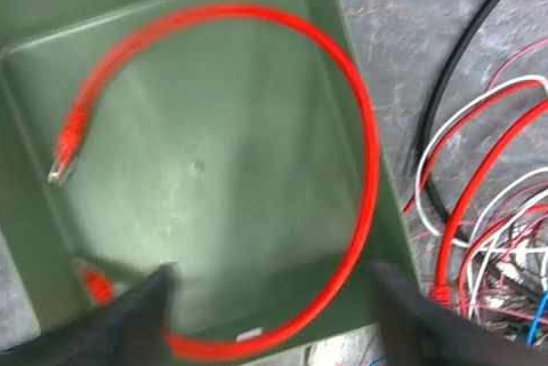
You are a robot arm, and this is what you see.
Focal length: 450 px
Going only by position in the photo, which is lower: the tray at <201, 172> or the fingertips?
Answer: In the photo, the fingertips appear lower than the tray at <201, 172>.
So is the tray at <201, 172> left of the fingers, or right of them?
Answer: My answer: left.
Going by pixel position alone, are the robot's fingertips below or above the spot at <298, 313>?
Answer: In the image, the robot's fingertips are above the spot at <298, 313>.
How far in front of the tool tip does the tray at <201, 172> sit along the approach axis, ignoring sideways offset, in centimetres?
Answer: The tray at <201, 172>: 10.8 centimetres.
